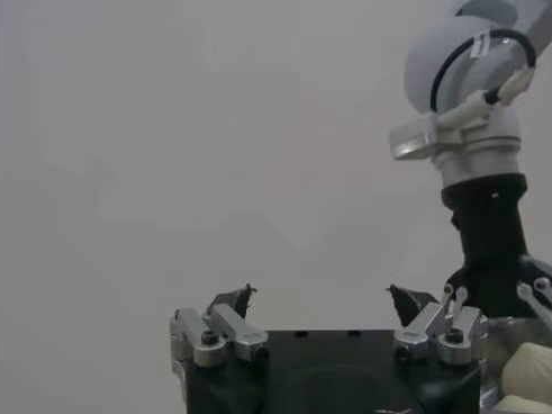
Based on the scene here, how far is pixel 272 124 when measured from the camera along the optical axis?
62.4cm

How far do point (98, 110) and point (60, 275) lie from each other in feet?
0.848

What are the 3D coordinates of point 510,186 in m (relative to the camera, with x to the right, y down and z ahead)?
(0.189, -0.017, 0.283)

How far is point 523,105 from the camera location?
0.684 metres

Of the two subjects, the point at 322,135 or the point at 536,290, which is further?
the point at 322,135

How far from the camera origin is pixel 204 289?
595 millimetres

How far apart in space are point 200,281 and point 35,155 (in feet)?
1.037

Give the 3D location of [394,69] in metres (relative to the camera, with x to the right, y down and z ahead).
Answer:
(0.213, -0.247, 0.650)

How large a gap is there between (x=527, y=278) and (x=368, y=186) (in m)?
0.377

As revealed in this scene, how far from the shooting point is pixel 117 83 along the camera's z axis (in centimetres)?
60.4

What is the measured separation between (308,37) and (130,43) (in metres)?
0.292

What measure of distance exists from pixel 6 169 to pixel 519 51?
67.2cm

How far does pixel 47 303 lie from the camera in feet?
1.882

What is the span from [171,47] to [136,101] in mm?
106

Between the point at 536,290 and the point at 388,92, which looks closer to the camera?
the point at 536,290

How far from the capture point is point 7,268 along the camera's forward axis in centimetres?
57.2

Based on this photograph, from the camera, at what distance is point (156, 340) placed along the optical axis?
0.583 m

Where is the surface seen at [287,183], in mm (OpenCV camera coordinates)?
(20, -38, 619)

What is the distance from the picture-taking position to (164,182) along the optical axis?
0.601m

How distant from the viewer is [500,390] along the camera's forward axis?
37.8 centimetres

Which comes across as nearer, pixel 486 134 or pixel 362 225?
pixel 486 134
